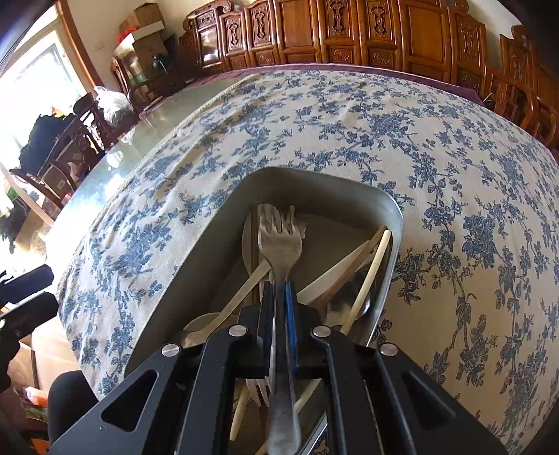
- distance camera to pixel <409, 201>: 7.2 inches
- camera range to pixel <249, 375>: 2.6 inches
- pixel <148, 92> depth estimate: 44.8 inches
